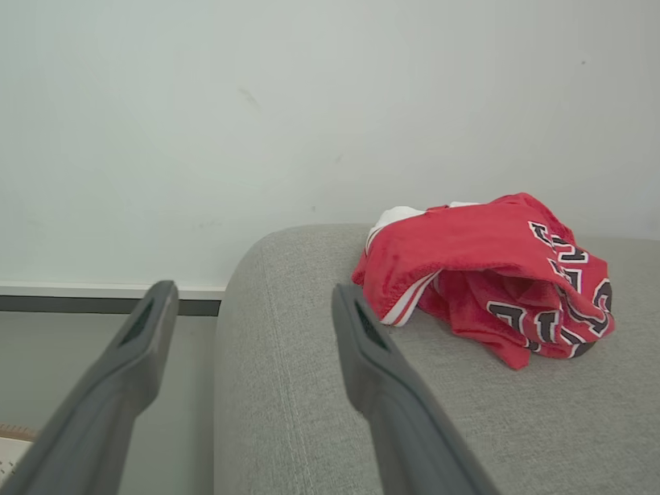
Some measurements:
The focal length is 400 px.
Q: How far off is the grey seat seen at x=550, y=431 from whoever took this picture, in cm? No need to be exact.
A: 24
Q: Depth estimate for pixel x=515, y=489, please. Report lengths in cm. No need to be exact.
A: 21
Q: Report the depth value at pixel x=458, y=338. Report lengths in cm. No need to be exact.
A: 30
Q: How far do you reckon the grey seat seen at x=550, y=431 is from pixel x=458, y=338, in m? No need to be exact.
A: 0.08
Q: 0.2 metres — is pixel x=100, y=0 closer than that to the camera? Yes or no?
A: No
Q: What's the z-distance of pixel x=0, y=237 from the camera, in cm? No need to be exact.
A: 59
